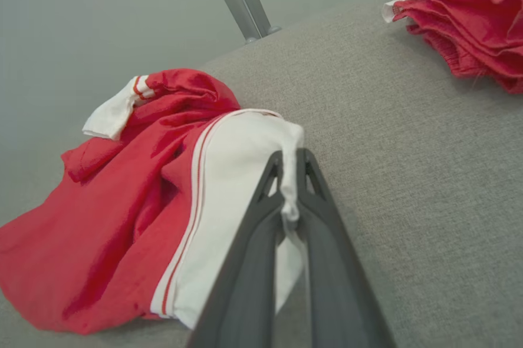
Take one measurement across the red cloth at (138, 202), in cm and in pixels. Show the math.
Physical size ~ 24.1 cm
Opposite edges: (27, 319), (236, 100)
Size in pixels = sqrt((236 - 27)**2 + (319 - 100)**2) = 303 px
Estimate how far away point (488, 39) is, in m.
0.184
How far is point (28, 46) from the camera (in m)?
0.671
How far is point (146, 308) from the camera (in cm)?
16.8
